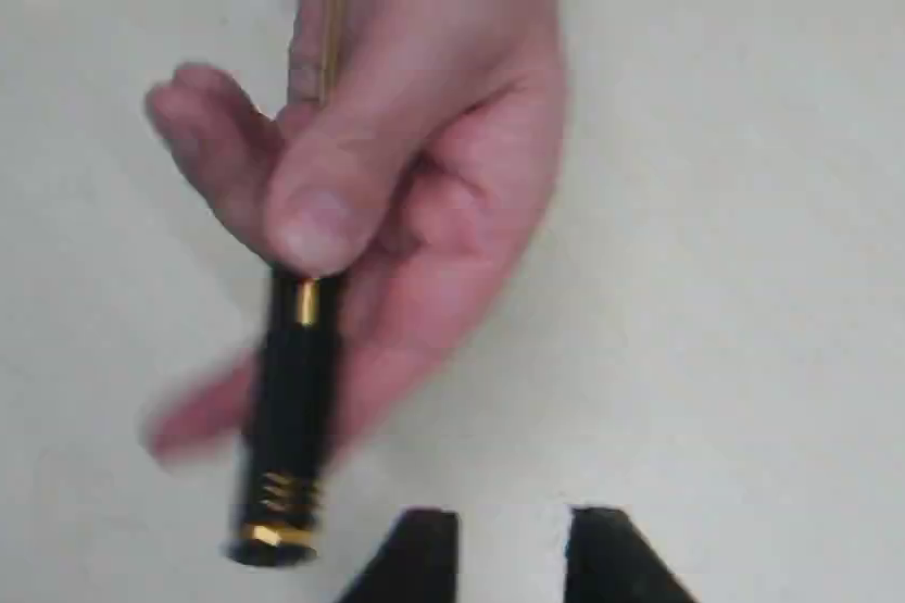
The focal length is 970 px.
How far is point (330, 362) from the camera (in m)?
0.19
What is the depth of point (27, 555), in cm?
33.2
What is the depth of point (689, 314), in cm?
34.1
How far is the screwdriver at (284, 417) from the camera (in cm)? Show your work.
Actual size: about 1.5 cm
Edge pixels: (251, 413), (330, 424)
Size in the image = sqrt((330 - 251)^2 + (424 - 413)^2) = 80 px
Distance from the camera = focal length * actual size / size in the image = 970 * 1.5 / 80 = 18.2 cm
